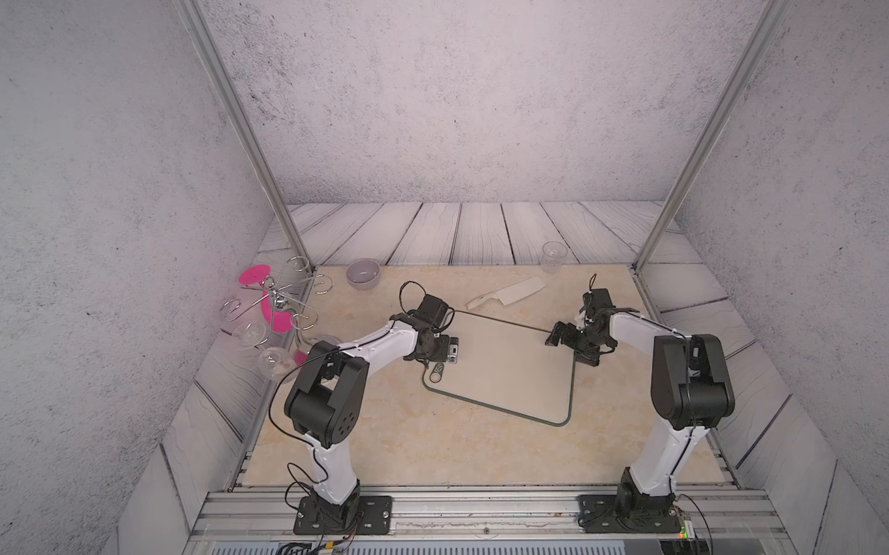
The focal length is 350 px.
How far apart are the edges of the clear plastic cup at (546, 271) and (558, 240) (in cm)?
11.4
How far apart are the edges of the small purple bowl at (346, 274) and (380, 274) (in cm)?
11.4
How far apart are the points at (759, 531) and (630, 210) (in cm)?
85.0
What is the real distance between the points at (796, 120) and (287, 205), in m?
1.257
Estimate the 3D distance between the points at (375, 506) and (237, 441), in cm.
41.0
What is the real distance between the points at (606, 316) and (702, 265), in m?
0.443
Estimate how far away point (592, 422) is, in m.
0.868
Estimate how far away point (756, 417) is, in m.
0.804
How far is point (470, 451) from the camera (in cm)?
83.6
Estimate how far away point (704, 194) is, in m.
0.957
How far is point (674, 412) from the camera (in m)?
0.514
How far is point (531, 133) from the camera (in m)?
0.924
